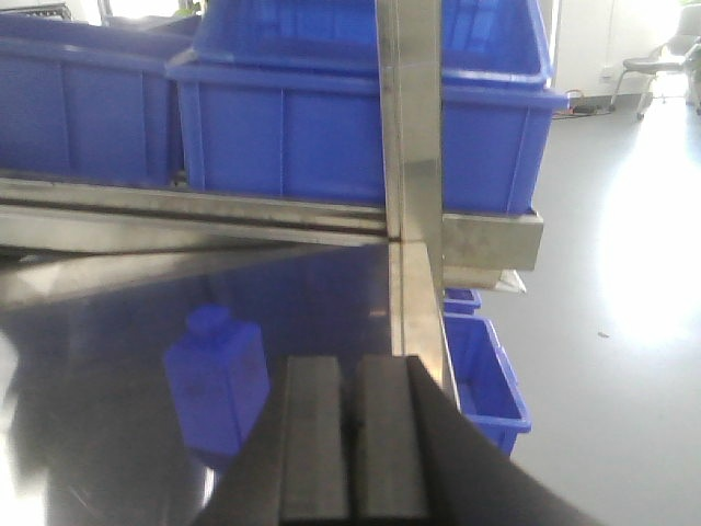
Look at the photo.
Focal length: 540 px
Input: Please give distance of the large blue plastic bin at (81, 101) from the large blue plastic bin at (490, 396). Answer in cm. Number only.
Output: 85.1
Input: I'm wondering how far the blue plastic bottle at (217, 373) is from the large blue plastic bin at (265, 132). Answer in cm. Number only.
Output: 40.0
